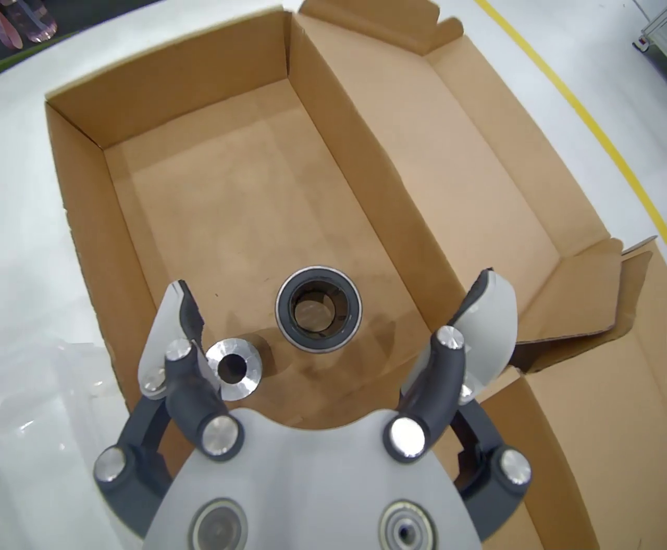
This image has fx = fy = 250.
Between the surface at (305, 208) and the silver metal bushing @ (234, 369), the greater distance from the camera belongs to the surface at (305, 208).
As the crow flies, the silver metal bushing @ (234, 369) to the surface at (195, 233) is 12.8 centimeters.
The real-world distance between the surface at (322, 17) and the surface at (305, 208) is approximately 17.2 centimeters.
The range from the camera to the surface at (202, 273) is 21.6 centimeters.
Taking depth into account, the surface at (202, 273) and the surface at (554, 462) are 29.6 centimeters apart.
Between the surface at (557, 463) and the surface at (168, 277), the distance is 32.2 centimeters.
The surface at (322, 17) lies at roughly 21.1 centimeters from the camera.
